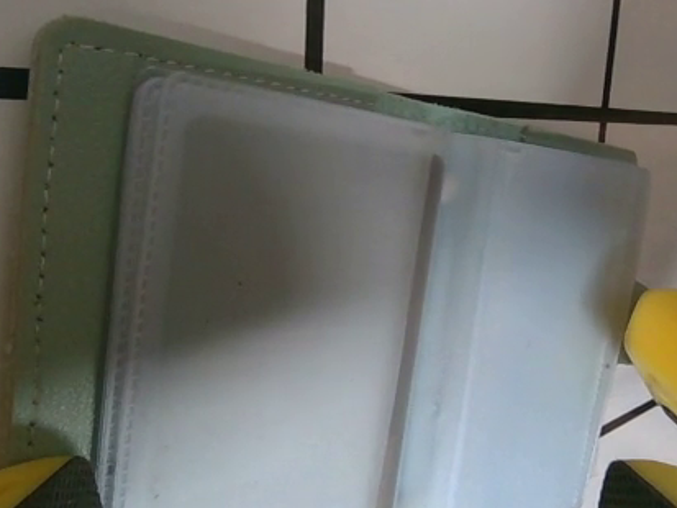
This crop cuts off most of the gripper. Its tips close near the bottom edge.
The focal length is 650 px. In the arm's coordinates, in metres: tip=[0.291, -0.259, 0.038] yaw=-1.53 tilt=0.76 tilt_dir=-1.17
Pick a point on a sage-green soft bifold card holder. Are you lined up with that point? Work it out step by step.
Sage-green soft bifold card holder: pixel (322, 305)
Spot straight below the gripper: (268, 437)
Error right in the image ≈ 0.012 m
Error up in the image ≈ 0.022 m
Image right, in the arm's axes = (cos(yaw), sin(yaw)) = (cos(-1.53), sin(-1.53)) = (0.041, -0.999)
Image up, in the arm's axes = (-sin(yaw), cos(yaw)) = (0.999, 0.041)
Move = error right × image right + error up × image up = 0.012 × (0.041, -0.999) + 0.022 × (0.999, 0.041) = (0.022, -0.011) m
Target = tip + move = (0.291, -0.259) + (0.022, -0.011) = (0.313, -0.270) m
Distance to move = √(0.022² + (-0.011)²) = 0.025 m
Lined up (within 0.02 m)? 0.025 ≥ 0.02, so no
